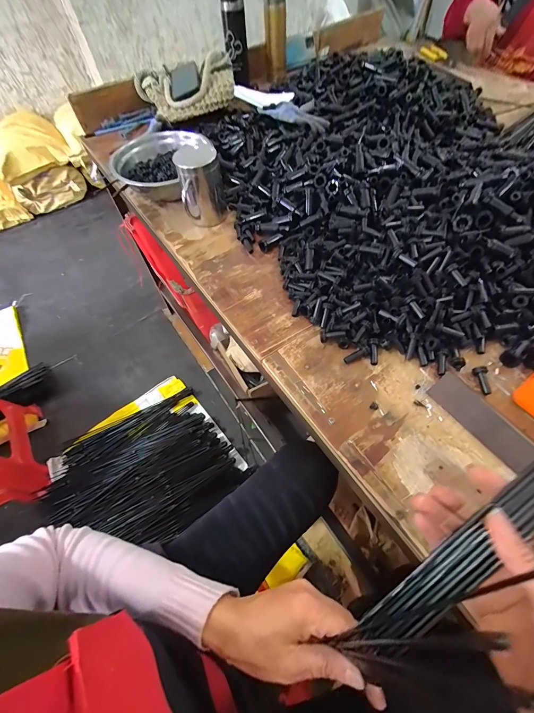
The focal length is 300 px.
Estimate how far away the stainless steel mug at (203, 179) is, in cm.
58.7
